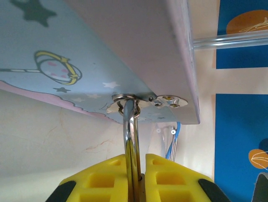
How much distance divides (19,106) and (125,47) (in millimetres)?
73

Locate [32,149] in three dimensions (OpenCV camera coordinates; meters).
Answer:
(-0.060, 0.028, 0.096)

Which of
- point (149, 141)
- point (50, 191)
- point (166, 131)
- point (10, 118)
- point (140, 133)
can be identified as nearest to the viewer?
point (10, 118)

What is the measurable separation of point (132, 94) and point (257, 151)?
652 mm

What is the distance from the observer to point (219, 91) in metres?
0.661

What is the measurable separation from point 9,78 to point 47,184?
0.235 feet

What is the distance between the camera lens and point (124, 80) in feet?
0.239

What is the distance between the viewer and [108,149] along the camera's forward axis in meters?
0.172

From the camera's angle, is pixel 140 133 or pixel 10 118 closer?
pixel 10 118

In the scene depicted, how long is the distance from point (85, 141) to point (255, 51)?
30.89 inches

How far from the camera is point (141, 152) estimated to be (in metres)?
0.257

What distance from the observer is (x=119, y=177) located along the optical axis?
6.6cm

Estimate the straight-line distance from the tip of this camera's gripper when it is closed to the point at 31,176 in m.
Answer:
0.063

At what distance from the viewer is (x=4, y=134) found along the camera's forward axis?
82 millimetres

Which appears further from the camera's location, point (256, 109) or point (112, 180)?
point (256, 109)

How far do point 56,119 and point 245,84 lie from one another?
0.719 metres

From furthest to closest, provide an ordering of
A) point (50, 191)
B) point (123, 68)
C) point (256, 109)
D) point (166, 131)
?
1. point (256, 109)
2. point (166, 131)
3. point (50, 191)
4. point (123, 68)

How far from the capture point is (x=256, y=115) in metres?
0.588

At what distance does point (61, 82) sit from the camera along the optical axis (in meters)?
0.077

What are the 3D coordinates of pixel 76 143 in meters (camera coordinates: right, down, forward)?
(-0.046, 0.033, 0.129)

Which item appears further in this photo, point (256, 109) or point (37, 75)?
point (256, 109)

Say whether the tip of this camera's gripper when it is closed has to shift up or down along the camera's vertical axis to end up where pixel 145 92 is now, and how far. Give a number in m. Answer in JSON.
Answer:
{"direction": "up", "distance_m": 0.039}

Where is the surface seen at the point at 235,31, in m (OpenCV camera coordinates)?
(0.416, -0.281, 0.666)

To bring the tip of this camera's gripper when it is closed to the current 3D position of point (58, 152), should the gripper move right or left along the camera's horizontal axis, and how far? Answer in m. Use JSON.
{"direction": "left", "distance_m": 0.054}

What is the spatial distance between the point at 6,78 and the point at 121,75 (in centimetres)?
5.2

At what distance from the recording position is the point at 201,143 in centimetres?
62.4

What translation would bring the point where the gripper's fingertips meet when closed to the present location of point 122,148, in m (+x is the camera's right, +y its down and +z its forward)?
(-0.016, 0.023, 0.106)
